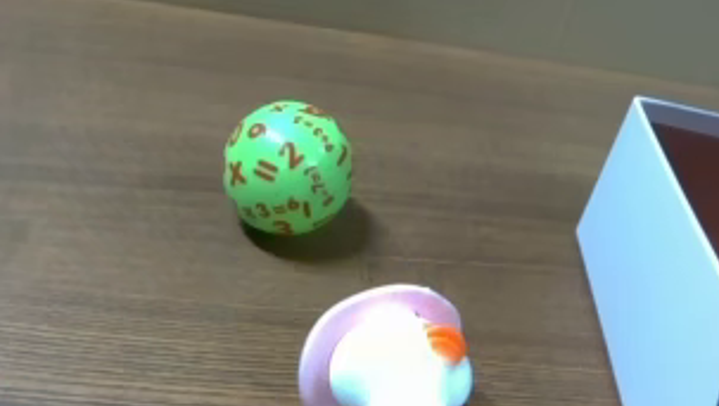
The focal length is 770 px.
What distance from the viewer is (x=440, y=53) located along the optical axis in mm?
611

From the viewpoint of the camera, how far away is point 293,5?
1.950 feet

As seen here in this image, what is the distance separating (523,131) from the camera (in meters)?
0.535

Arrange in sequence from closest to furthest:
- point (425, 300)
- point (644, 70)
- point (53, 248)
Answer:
point (425, 300), point (53, 248), point (644, 70)

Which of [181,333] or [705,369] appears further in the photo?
[181,333]

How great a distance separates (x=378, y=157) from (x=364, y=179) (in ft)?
0.090

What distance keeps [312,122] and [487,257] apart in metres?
0.121

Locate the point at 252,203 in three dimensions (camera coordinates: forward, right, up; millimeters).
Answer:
(365, -50, 1)

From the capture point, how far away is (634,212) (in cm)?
35.8

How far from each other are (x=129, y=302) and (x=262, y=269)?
0.209ft

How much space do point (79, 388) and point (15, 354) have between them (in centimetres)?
2.9

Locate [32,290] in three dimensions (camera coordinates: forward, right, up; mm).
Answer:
(327, -137, -36)

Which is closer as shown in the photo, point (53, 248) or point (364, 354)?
point (364, 354)

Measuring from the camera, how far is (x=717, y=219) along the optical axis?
1.394 ft

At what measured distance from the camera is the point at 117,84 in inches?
18.62

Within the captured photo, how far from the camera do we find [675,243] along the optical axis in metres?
0.310

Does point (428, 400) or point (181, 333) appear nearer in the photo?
point (428, 400)

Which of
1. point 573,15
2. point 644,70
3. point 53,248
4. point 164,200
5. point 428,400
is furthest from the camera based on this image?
point 644,70

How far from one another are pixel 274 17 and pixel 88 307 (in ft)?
1.096

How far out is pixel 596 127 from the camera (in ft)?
1.844

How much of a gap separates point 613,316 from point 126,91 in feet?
1.000

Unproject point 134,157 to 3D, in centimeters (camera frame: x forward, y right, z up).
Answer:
(41.6, -12.2, 2.5)

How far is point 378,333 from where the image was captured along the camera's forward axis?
286mm
